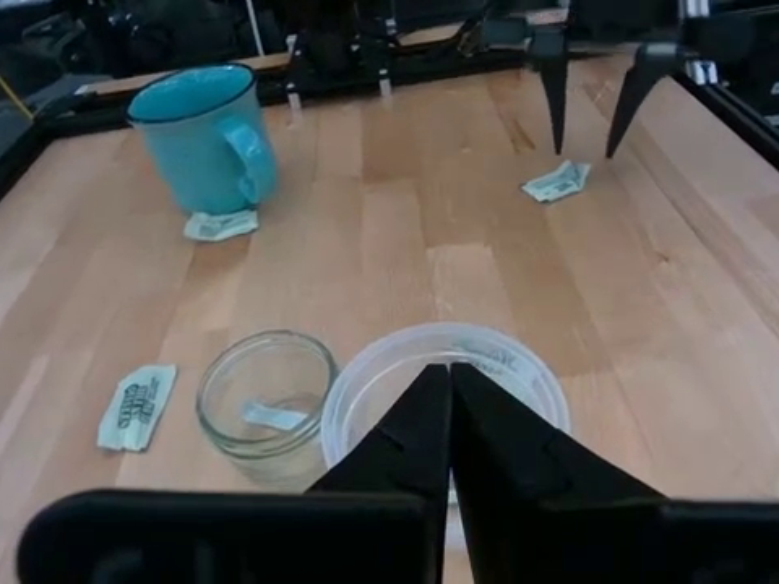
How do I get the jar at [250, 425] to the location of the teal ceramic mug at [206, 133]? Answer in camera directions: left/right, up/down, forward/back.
left: 6.2 centimeters / up: 19.7 centimeters / forward: 11.0 centimeters
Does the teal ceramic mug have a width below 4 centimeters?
no
